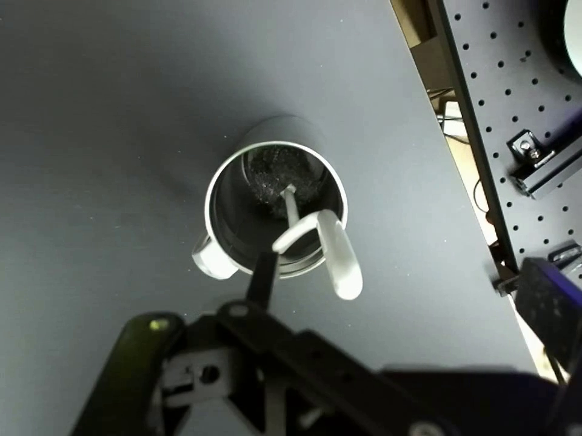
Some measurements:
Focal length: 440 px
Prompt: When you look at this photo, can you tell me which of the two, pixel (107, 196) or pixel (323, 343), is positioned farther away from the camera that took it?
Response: That's pixel (107, 196).

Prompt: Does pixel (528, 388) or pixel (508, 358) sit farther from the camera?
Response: That's pixel (508, 358).

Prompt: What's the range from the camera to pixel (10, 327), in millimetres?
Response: Roughly 545 millimetres from the viewpoint.

